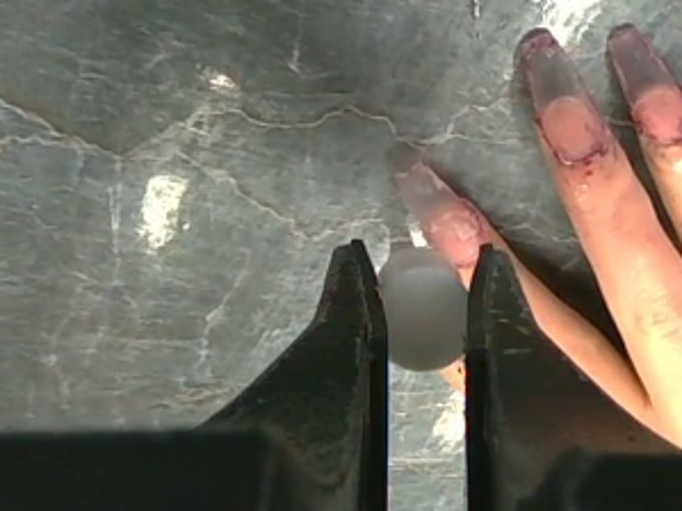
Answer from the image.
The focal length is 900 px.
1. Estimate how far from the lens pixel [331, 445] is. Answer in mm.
~79 millimeters.
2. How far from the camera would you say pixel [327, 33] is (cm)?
~14 centimeters.
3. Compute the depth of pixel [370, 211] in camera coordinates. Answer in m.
~0.17 meters.
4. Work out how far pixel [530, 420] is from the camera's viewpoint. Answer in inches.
~3 inches.
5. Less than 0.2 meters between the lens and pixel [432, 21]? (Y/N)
Y.
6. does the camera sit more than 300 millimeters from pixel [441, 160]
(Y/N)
N.
